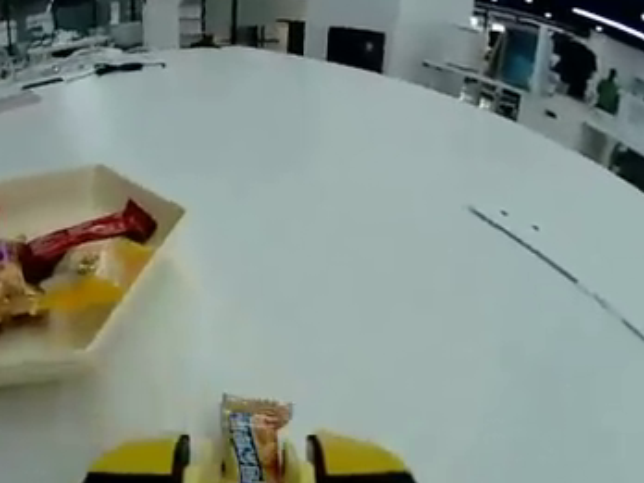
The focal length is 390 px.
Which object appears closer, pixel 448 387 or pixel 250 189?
pixel 448 387

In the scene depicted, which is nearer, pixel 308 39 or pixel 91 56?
pixel 91 56

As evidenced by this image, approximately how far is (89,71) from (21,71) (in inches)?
18.34

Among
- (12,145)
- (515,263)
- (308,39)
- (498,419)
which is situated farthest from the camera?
(308,39)

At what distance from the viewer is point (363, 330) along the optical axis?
203 mm

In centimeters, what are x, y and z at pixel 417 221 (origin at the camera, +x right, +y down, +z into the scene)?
(8.0, -1.7, 31.9)

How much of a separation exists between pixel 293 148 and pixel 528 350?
1.051 feet

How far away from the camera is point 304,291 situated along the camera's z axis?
0.223 metres

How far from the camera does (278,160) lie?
1.289 ft

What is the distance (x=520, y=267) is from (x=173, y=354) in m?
0.259

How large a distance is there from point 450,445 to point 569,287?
19.5cm

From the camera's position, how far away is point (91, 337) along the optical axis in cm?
14.4

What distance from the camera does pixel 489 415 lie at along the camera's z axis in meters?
0.163

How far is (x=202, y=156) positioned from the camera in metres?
0.384

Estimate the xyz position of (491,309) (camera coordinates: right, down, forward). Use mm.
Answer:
(110, 41, 232)

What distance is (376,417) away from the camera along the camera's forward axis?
0.517ft

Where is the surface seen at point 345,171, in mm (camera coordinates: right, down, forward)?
(24, -70, 388)

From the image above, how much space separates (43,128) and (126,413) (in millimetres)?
525

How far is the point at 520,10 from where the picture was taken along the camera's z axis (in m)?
4.971

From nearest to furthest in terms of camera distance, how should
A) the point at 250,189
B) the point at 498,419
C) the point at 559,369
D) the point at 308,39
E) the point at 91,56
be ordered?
the point at 498,419
the point at 559,369
the point at 250,189
the point at 91,56
the point at 308,39

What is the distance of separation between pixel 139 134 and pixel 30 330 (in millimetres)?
348

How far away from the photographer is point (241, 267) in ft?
0.769

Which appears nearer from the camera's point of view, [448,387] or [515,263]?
[448,387]
